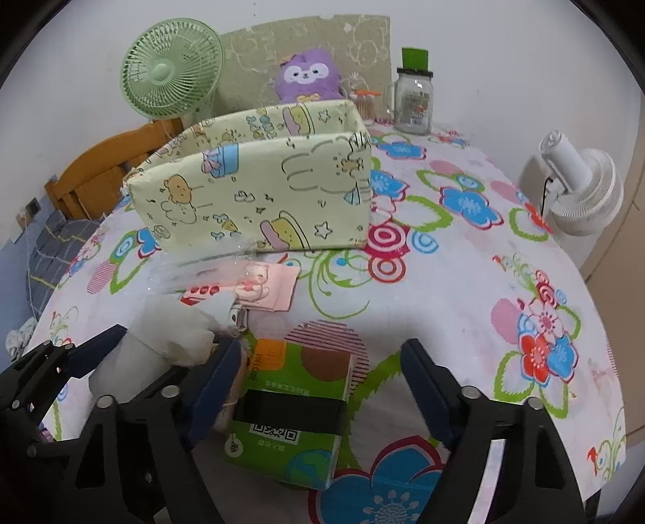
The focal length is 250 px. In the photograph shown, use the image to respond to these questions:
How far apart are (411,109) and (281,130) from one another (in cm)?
28.8

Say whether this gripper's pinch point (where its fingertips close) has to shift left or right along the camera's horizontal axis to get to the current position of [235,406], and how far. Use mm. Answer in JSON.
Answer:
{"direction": "left", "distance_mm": 43}

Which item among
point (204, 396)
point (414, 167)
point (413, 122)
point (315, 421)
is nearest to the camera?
point (204, 396)

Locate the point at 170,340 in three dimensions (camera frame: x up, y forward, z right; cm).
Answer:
(-3.3, 10.7, -7.7)

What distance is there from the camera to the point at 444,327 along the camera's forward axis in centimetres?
14.9

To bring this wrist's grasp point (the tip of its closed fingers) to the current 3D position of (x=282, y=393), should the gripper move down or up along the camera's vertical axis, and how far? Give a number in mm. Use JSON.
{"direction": "down", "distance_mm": 20}

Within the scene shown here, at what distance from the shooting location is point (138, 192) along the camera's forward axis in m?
0.148

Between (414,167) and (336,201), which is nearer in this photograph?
(336,201)

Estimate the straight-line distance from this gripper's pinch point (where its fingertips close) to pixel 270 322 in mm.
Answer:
51

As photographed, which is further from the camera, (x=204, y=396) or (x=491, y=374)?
(x=491, y=374)

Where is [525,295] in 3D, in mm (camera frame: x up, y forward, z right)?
(-16, 155, 171)

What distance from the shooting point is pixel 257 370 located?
117mm

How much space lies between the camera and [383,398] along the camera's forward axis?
125 millimetres

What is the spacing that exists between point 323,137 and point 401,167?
0.701 ft

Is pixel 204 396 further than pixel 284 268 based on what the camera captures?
No

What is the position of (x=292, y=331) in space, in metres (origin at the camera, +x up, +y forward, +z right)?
(-0.037, 0.159, -0.018)

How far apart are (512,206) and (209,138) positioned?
393 millimetres

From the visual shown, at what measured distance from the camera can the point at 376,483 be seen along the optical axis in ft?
0.305

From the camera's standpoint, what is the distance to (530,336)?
0.131 meters

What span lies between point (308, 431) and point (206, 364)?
54 mm

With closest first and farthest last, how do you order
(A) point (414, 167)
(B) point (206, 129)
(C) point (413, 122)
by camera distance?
(B) point (206, 129)
(A) point (414, 167)
(C) point (413, 122)

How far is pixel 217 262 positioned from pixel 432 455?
0.208m

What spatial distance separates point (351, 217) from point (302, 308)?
74mm

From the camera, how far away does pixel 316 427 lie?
9.7cm

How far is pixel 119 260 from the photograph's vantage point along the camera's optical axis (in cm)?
23.6

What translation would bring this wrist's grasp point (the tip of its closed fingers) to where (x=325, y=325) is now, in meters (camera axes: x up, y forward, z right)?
(0.004, 0.031, 0.002)

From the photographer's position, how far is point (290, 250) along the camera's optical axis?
211 mm
